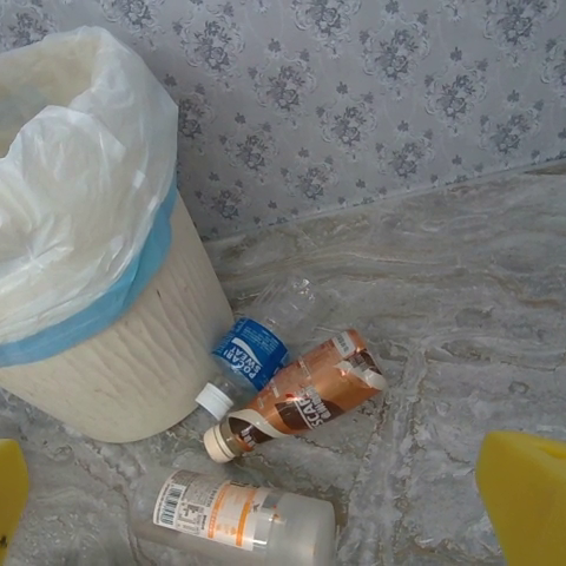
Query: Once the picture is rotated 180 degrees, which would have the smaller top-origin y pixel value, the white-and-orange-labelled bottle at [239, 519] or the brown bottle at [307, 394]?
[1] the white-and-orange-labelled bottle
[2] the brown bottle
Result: [1] the white-and-orange-labelled bottle
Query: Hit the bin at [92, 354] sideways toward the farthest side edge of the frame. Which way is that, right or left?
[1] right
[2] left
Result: [1] right
